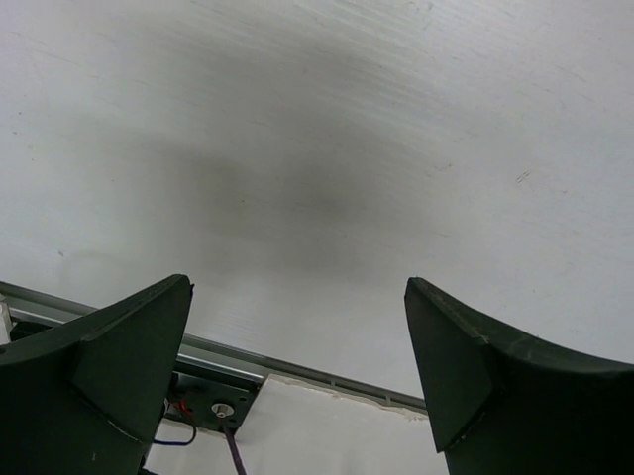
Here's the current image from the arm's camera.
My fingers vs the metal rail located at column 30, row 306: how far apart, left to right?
Left: 20.5 centimetres

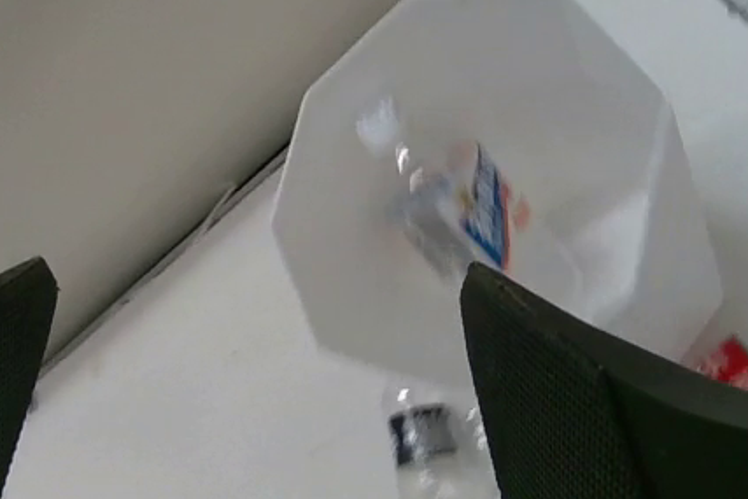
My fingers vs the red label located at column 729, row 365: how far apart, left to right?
Right: 29.1 centimetres

